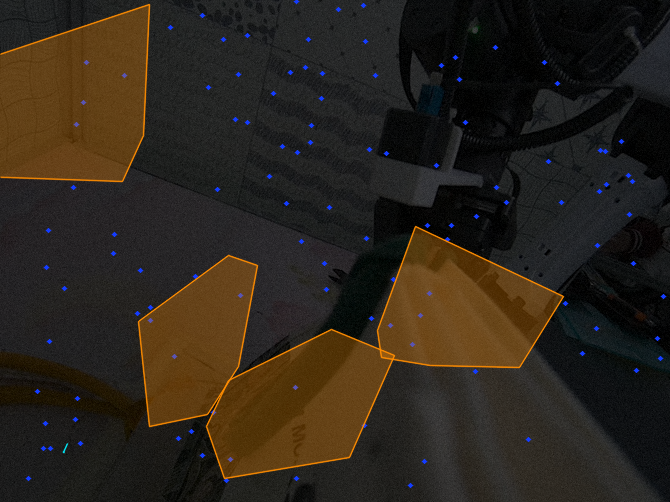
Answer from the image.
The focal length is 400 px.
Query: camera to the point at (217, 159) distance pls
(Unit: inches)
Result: 32.0
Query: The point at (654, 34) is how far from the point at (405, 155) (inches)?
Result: 9.2
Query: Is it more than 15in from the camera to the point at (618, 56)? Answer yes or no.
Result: No.
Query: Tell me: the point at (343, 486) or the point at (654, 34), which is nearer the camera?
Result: point at (343, 486)
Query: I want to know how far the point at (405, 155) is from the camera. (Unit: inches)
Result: 8.8
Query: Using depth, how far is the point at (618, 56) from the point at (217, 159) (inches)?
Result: 26.5
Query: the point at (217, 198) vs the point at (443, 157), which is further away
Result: point at (217, 198)
